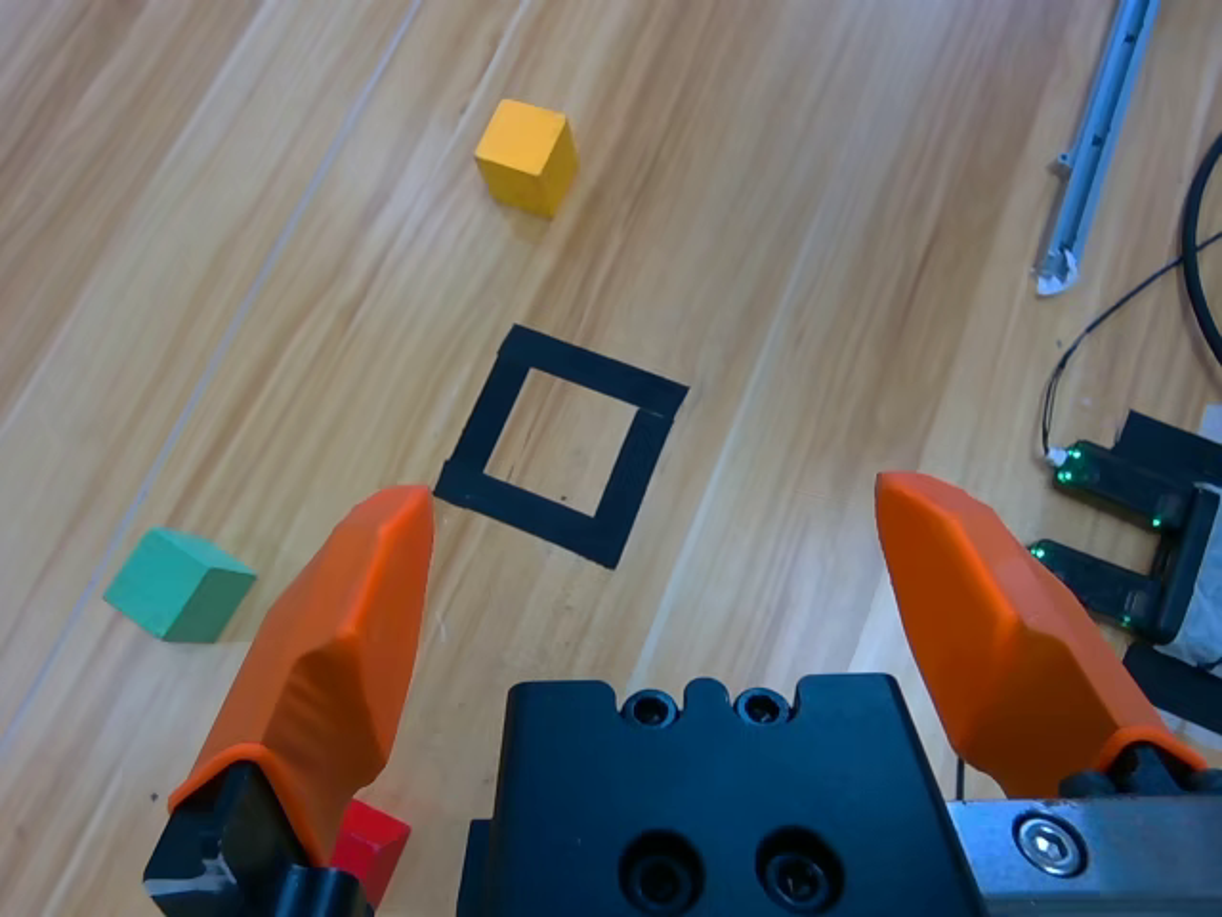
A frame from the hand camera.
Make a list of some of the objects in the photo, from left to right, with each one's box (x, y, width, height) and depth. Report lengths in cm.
- green cube: [103, 527, 153, 115]; 35.0 cm
- red cube: [330, 799, 81, 108]; 31.6 cm
- black square tape outline: [433, 325, 254, 244]; 39.0 cm
- yellow cube: [475, 99, 104, 119]; 38.8 cm
- black electronic device: [1031, 413, 189, 231]; 34.1 cm
- metal rail: [1037, 0, 122, 296]; 38.3 cm

